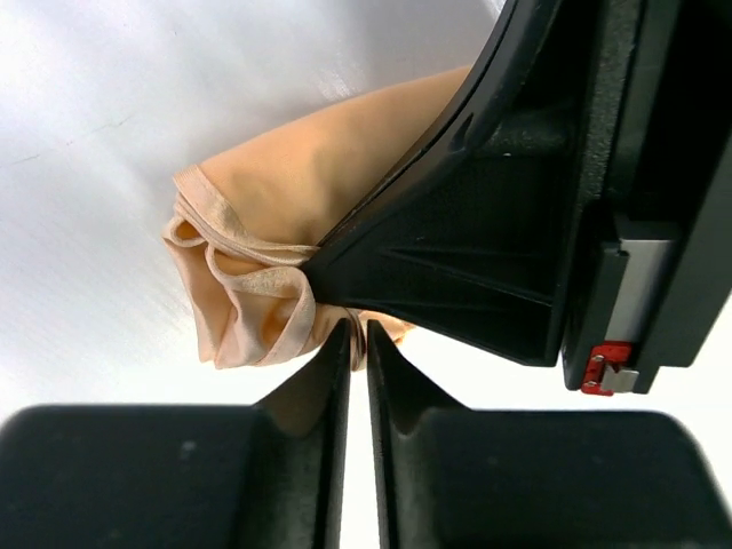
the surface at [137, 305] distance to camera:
0.157 m
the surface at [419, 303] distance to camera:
0.130 m
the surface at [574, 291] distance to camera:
0.099 m
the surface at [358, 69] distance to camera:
0.146 m
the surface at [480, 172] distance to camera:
0.097 m
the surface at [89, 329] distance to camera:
0.157 m
